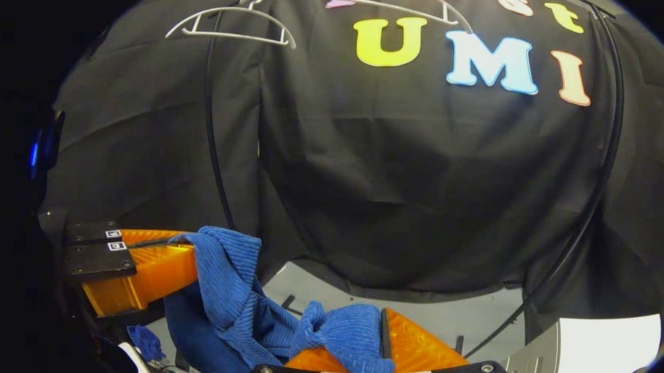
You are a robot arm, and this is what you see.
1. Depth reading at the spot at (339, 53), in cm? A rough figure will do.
The camera is 82 cm from the spot at (339, 53).
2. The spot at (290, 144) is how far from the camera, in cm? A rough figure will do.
Looks like 98 cm.
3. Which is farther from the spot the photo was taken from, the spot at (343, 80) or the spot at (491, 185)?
It would be the spot at (343, 80).
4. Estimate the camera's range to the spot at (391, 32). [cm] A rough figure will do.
Its depth is about 72 cm.
